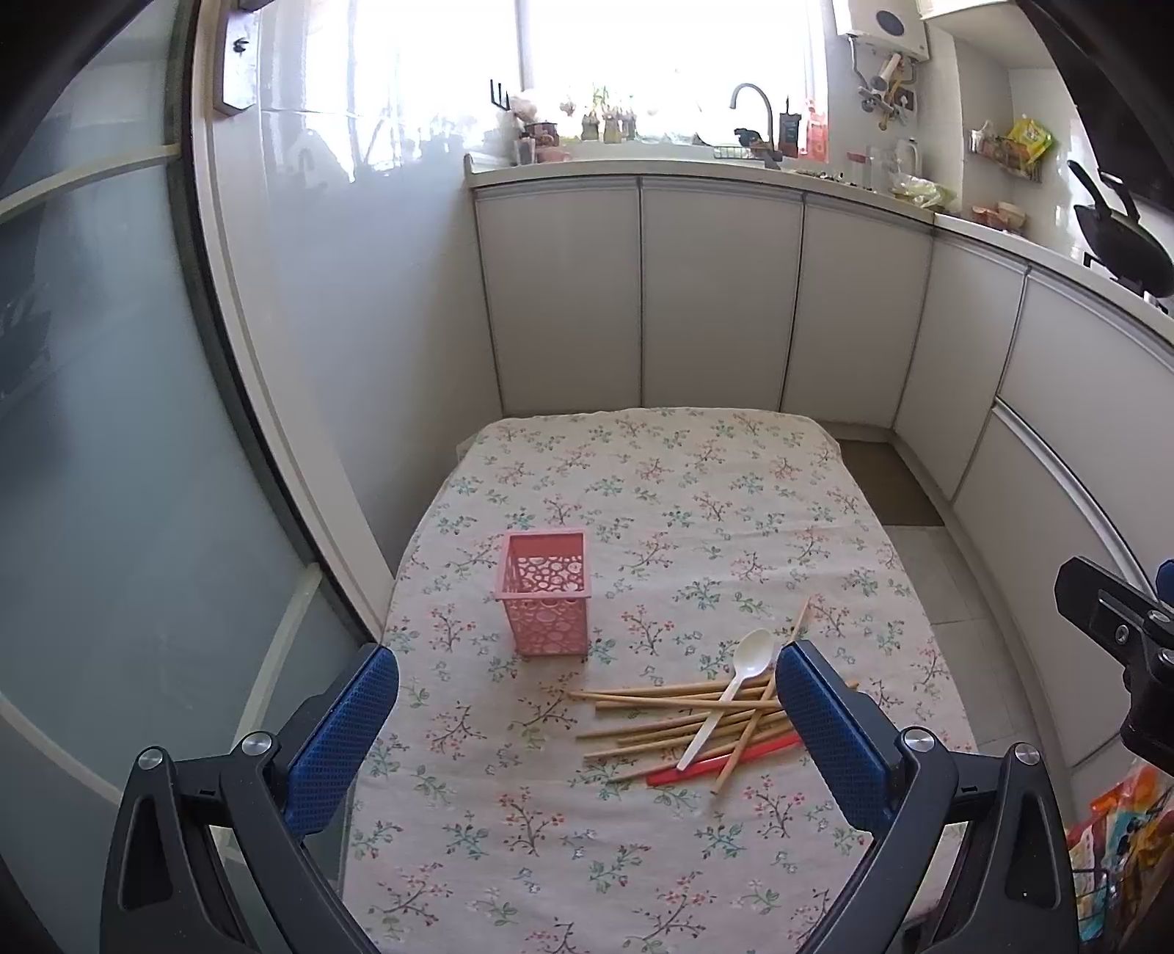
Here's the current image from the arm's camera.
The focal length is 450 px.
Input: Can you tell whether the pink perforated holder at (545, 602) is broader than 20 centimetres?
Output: no
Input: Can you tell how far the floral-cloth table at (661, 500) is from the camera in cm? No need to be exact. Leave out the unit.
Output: 60
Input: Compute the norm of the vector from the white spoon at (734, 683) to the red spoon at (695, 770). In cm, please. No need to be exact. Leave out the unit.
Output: 9
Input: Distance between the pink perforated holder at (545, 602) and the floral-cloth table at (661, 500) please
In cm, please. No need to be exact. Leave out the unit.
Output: 28
